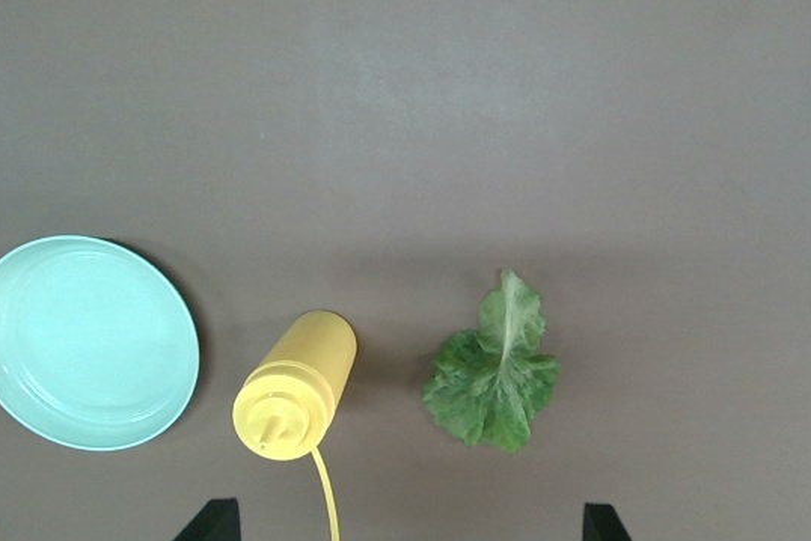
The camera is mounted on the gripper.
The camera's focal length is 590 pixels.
Imagine someone sliding the mint green plate at (82, 332) over to the yellow squeeze bottle. Right or left, in the image?
A: left
B: right
Answer: B: right
From what you can see, is the leaf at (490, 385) narrow enough to fit between fingers opened to 20 centimeters?
A: No
B: Yes
Answer: B: Yes
I need the leaf at the yellow squeeze bottle. Do I move it left or right in the picture?
A: right
B: left
Answer: B: left
